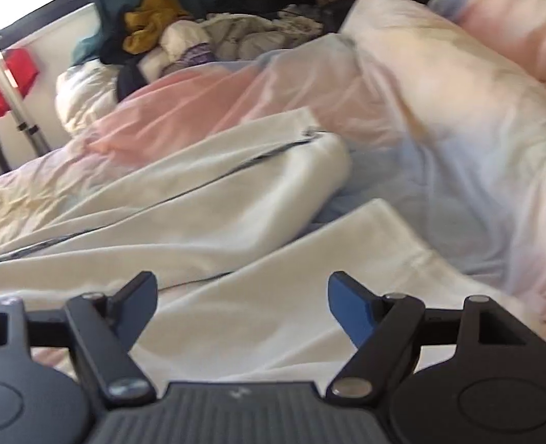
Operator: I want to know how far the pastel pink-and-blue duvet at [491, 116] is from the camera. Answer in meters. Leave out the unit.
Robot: 0.355
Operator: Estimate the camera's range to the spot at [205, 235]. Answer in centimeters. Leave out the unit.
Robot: 41.7
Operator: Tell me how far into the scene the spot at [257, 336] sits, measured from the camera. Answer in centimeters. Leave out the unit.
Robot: 32.8
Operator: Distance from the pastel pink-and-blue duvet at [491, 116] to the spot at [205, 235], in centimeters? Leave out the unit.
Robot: 34.5
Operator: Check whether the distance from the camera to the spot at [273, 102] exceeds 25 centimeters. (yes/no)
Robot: yes
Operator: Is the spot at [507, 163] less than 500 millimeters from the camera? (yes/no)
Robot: yes
